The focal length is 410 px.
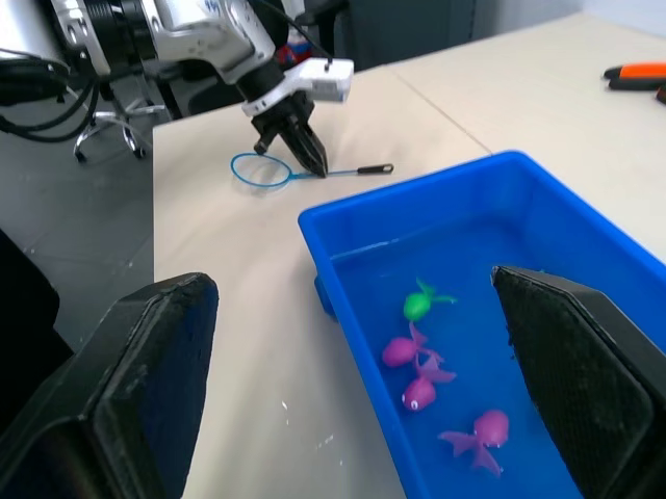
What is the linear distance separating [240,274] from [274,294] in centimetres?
4.4

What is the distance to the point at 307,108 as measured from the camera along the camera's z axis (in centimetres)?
41.3

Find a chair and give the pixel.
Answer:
[105,115]

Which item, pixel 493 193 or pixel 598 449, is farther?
pixel 493 193

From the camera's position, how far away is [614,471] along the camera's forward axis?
0.201 feet

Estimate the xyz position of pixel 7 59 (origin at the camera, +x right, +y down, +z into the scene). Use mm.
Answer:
(-225, -129, 277)

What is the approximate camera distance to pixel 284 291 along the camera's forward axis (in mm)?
350

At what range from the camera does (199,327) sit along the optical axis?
0.084m

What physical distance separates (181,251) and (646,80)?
603mm

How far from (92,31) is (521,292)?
1.157ft

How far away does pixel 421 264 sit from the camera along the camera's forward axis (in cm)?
33.3

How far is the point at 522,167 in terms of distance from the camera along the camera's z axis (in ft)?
1.025

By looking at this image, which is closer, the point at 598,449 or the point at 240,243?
the point at 598,449

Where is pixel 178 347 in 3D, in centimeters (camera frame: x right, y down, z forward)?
(-2.7, 1.7, 7.0)

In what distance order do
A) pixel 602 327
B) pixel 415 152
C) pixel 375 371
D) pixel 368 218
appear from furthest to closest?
pixel 415 152 → pixel 368 218 → pixel 375 371 → pixel 602 327

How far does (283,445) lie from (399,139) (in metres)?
0.375

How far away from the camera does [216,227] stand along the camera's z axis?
42.8 cm

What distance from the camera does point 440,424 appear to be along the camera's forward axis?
0.241m
